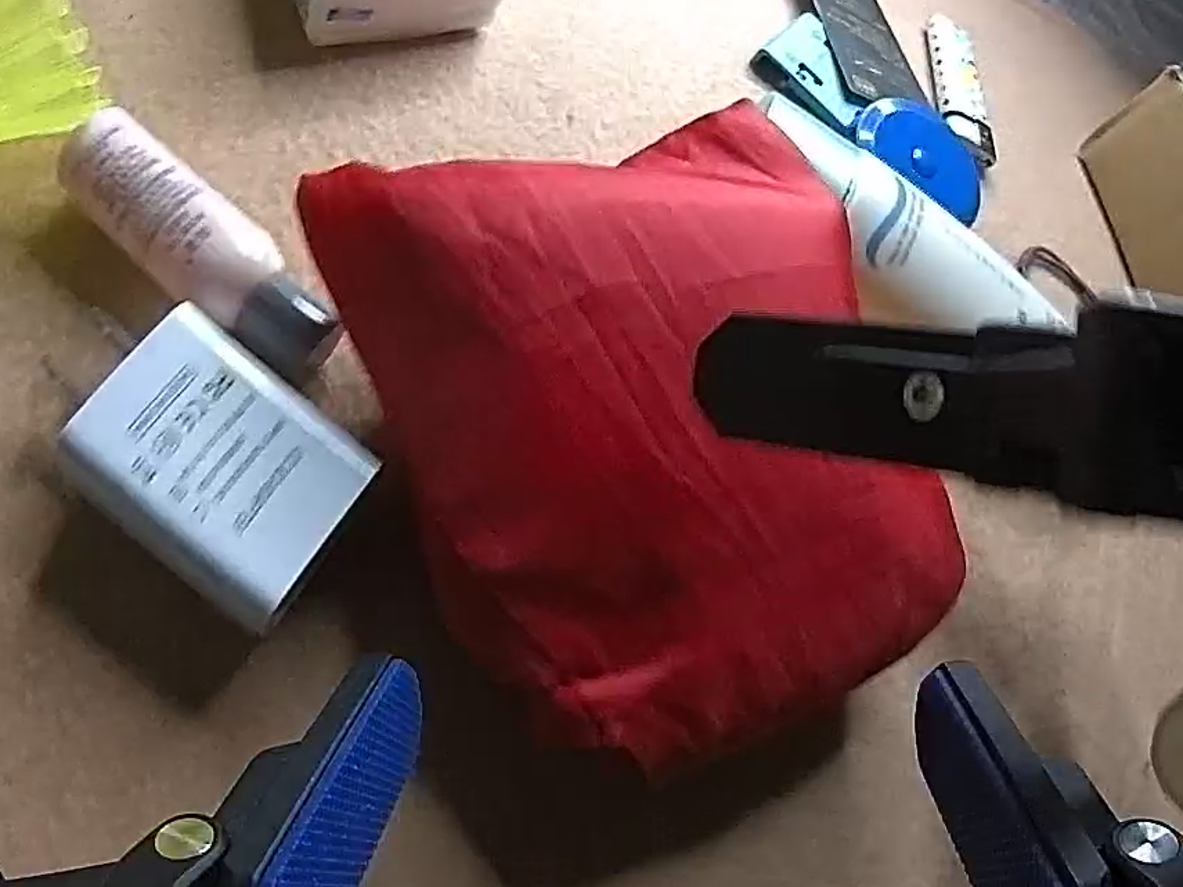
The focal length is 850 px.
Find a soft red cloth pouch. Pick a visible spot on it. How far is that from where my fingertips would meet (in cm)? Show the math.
Where the fingertips would meet: at (671, 660), depth ~ 13.1 cm
Soft red cloth pouch: at (684, 590), depth ~ 13.5 cm
Forward = object depth - fingertip depth = 13.5 - 13.1 = 0.4 cm
Right of the fingertips ~ 0.2 cm
Down from the fingertips ~ -1.0 cm
Distance = sqrt(forward**2 + right**2 + down**2) = sqrt(0.4**2 + 0.2**2 + (-1.0)**2) = 1.1 cm
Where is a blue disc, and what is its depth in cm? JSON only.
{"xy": [908, 133], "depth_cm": 24.9}
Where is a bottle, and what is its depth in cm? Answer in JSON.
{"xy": [184, 233], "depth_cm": 13.6}
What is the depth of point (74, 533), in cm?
12.4
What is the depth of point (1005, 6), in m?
0.385
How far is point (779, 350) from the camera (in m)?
0.114
